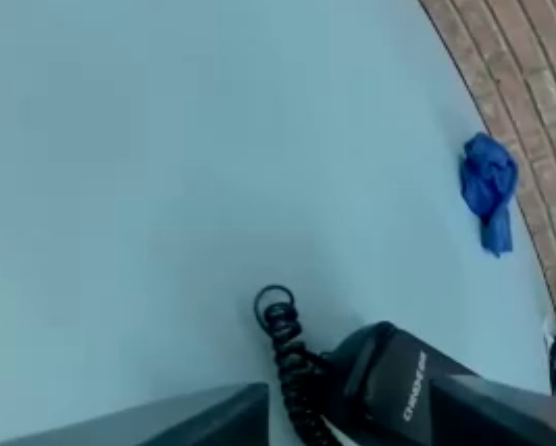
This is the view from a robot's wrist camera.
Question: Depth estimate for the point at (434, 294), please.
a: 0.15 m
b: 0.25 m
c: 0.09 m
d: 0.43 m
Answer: b

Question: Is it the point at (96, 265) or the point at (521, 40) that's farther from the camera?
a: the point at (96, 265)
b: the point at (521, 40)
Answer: b

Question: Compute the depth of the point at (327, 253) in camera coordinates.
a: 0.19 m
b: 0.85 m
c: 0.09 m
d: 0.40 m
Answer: a

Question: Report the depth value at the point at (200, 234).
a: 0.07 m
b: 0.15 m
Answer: b

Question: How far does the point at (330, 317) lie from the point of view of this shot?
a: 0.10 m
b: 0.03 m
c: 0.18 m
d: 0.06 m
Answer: c

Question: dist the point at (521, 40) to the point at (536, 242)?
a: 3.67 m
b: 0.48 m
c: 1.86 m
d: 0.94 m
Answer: b

